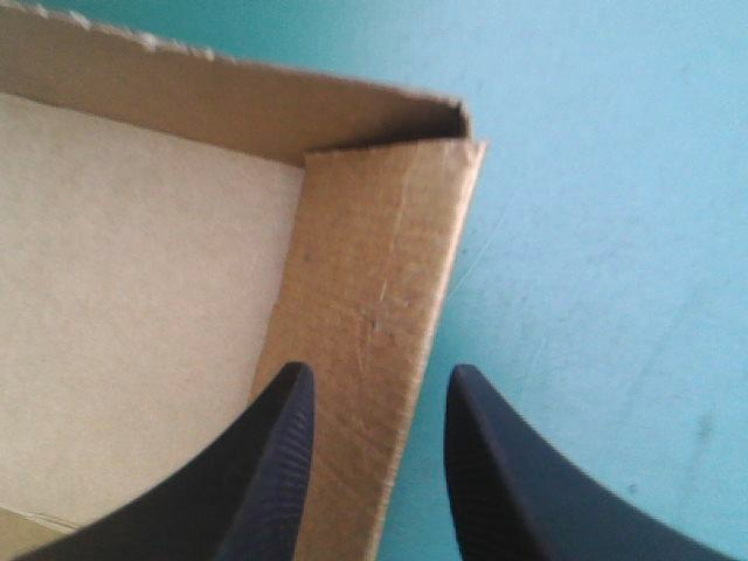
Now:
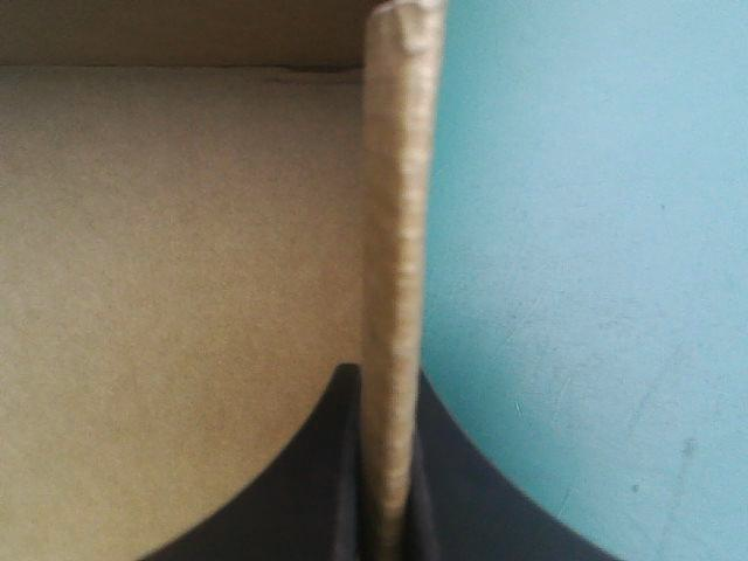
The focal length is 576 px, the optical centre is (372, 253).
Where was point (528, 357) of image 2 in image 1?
[486, 311]
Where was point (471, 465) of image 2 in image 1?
on the gripper
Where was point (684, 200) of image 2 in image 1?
[710, 63]
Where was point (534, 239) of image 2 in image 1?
[492, 129]
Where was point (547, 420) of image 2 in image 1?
[514, 402]
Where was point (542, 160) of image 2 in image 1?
[503, 0]
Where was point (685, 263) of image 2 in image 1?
[710, 161]
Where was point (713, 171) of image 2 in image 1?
out of view
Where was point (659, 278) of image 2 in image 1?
[674, 185]
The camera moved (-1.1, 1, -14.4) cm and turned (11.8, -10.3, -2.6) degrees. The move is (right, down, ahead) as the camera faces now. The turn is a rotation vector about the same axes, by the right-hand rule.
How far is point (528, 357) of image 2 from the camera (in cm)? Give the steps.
Match in image 1: (486, 311)
Lens distortion: small
Without the rotation = (486, 311) rotated by (-11.8, 10.3, 2.6) degrees = (601, 451)
Disparity in y = 451 − 357 = 94 px
Pixels from centre = 451 − 253 = 198 px
Depth = (focal length × move down − pixels from centre × move ahead) / disparity = (576 × 1 − 198 × (-14.4)) / 94 = (576 − (-2851.2)) / 94 = 3427.2 / 94 = 36.5 cm
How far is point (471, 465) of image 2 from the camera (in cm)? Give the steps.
Match in image 1: it moves with the camera, so can't triangulate
Depth ≈ 8.2 cm
